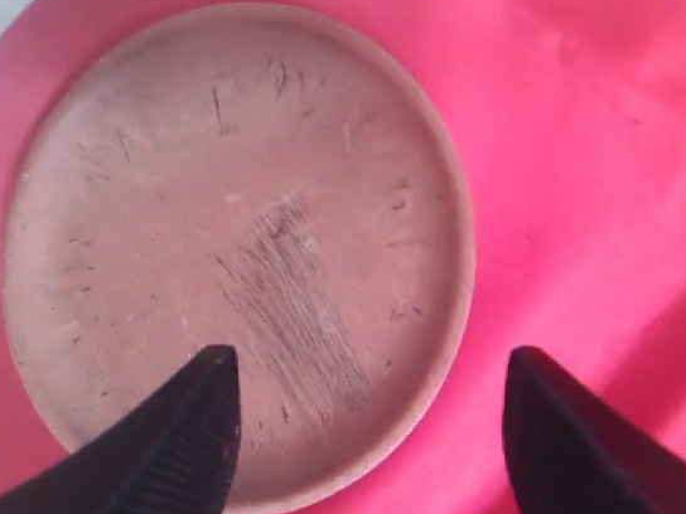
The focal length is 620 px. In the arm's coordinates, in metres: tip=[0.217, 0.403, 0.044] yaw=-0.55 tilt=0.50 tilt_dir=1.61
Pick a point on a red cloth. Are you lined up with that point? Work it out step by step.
Red cloth: pixel (597, 76)
Where the gripper would land: (420, 345)
Gap right in the image ≈ 0.047 m
Gap up in the image ≈ 0.075 m
Image right, in the arm's axes = (cos(yaw), sin(yaw)) = (cos(-0.55), sin(-0.55)) = (0.853, -0.523)
Image up, in the arm's axes = (-sin(yaw), cos(yaw)) = (0.523, 0.853)
Move = gap right × image right + gap up × image up = 0.047 × (0.853, -0.523) + 0.075 × (0.523, 0.853) = (0.079, 0.039) m
Goal = tip + move = (0.217, 0.403) + (0.079, 0.039) = (0.296, 0.442) m
Distance to move = √(0.079² + 0.039²) = 0.088 m
Lined up (within 0.02 m)? 0.088 ≥ 0.02, so no
